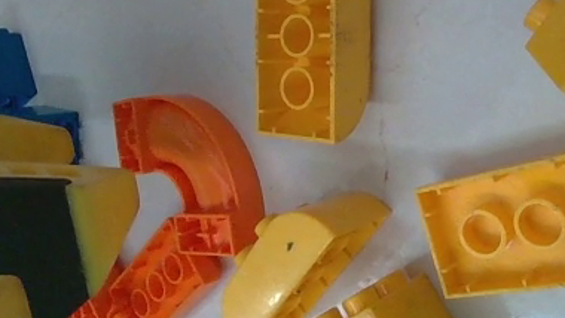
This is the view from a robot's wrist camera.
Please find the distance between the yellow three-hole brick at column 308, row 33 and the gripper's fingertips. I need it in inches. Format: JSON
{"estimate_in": 4.1}
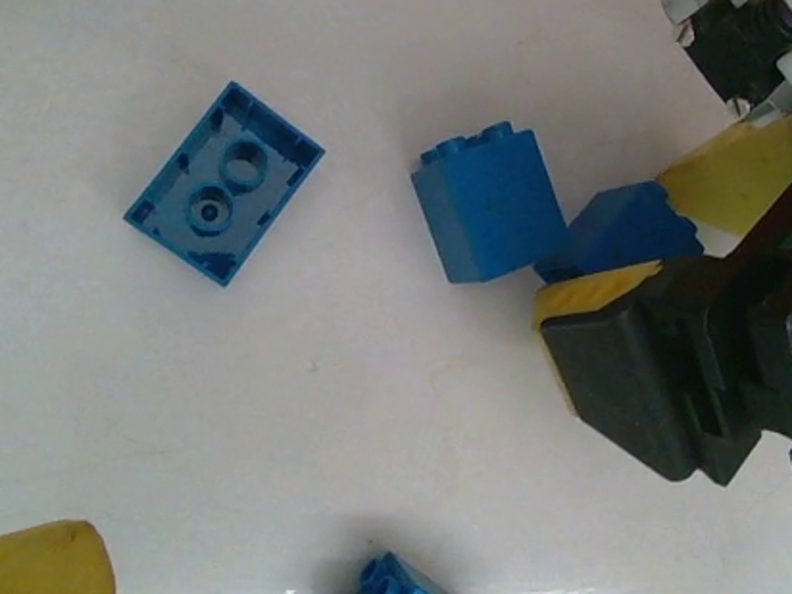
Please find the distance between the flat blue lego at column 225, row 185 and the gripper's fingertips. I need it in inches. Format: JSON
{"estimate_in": 5.7}
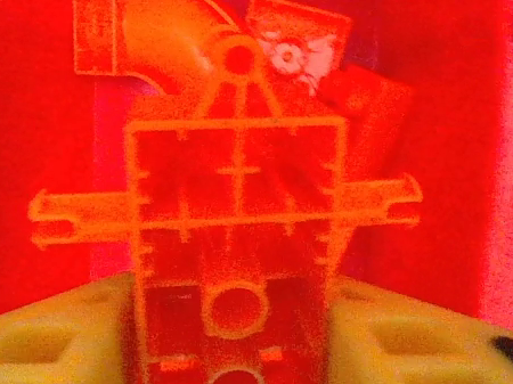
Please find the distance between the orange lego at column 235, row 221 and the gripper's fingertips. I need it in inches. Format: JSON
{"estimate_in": 1.2}
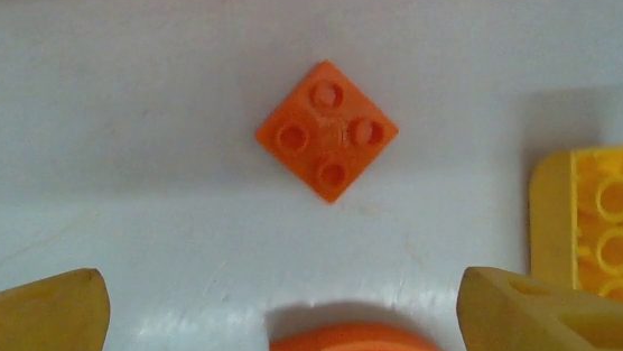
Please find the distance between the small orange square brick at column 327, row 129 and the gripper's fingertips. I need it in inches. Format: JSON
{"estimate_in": 2.0}
